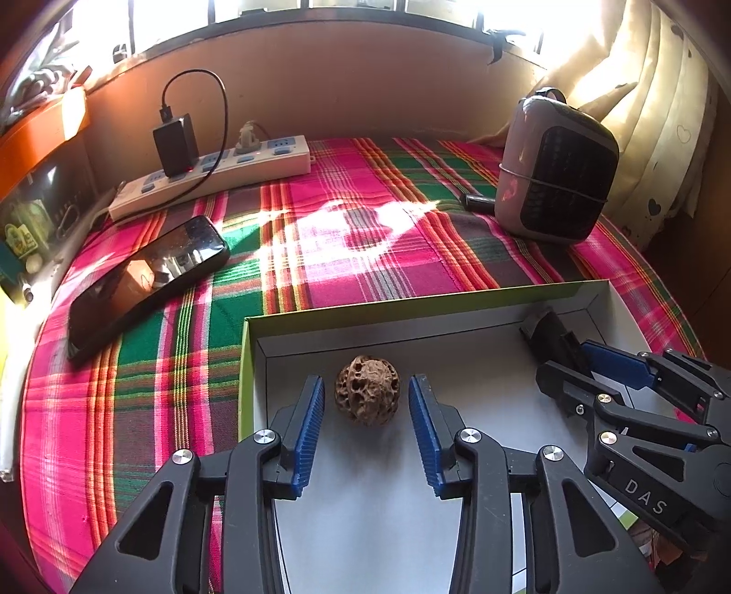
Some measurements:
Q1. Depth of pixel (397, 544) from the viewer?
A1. ~9 cm

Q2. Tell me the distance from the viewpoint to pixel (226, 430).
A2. ~12 cm

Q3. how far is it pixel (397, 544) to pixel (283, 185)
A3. ~30 cm

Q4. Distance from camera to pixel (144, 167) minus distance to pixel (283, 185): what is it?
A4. ~6 cm

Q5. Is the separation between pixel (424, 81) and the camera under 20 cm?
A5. nope

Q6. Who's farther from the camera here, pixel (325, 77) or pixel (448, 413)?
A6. pixel (325, 77)

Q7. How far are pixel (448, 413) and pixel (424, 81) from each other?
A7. ~46 cm

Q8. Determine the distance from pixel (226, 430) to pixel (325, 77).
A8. ~44 cm

